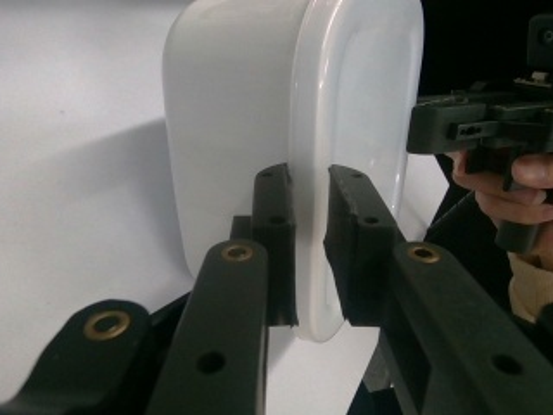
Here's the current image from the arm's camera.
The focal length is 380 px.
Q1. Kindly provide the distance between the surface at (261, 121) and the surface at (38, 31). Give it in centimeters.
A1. 10.6cm.

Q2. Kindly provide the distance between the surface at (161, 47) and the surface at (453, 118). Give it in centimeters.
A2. 15.4cm.

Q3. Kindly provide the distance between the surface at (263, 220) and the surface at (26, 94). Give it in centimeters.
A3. 11.7cm.

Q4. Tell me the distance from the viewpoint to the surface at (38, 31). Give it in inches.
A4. 6.0in.

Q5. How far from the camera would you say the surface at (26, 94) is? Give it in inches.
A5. 5.6in.

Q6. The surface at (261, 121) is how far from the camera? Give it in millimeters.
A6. 121mm.

